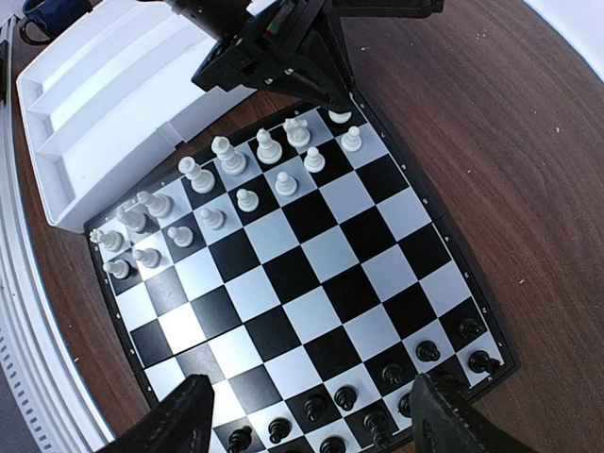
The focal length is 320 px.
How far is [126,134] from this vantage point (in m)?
0.278

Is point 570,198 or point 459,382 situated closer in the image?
point 459,382

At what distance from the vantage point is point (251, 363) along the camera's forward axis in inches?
8.39

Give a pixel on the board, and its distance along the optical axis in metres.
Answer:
(310, 274), 0.226 metres

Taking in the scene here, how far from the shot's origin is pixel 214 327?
0.723 ft

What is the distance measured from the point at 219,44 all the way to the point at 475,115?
234 mm

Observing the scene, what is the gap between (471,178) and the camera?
0.251 meters

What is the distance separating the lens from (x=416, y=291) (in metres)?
0.218

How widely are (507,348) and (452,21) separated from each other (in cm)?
34.5

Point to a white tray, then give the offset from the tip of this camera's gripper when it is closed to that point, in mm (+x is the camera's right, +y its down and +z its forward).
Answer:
(104, 104), offset (-217, -182, 185)

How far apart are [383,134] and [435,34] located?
163 mm

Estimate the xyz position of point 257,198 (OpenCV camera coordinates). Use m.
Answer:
(-0.037, -0.019, 0.238)

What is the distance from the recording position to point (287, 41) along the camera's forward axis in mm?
148

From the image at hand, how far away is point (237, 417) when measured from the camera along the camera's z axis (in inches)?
8.03

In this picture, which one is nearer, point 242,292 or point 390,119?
point 242,292

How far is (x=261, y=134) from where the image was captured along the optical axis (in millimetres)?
218

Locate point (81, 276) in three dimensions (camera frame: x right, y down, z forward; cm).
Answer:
(-21.5, 5.0, 25.2)

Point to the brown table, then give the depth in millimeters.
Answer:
(510,142), 257 millimeters

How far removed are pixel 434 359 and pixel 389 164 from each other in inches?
5.90
